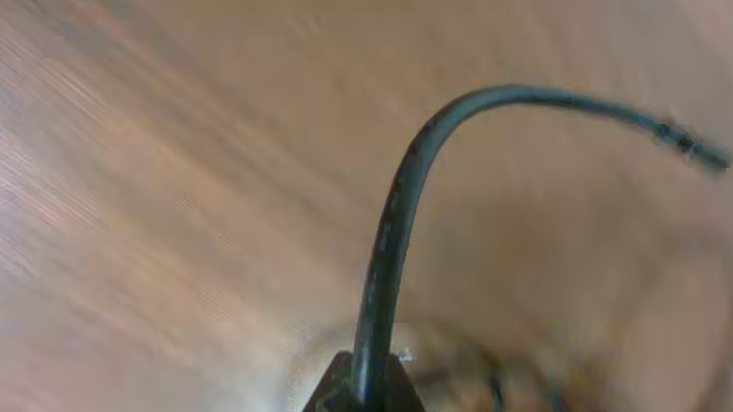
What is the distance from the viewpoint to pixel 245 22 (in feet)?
0.790

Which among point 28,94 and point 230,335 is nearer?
point 28,94

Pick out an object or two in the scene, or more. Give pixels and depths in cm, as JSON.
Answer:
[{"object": "small plug", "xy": [701, 153], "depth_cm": 31.3}]

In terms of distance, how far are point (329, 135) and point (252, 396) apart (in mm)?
165

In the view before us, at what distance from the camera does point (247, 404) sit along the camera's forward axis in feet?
0.892

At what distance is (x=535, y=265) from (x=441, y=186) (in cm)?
8.9

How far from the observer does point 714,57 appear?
0.307m

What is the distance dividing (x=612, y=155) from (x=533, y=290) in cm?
10.6

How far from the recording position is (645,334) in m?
0.331

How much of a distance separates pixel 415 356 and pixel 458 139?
142 mm

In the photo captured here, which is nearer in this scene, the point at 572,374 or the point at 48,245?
the point at 48,245

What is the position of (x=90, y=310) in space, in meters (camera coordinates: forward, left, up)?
(0.245, 0.151, -0.058)

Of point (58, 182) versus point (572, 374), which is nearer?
point (58, 182)

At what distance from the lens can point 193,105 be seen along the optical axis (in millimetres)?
241

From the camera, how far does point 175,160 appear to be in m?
0.243

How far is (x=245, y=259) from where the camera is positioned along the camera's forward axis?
259 mm

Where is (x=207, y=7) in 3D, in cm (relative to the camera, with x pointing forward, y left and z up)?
(23.6, 8.3, 10.3)

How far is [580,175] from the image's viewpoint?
0.299 m
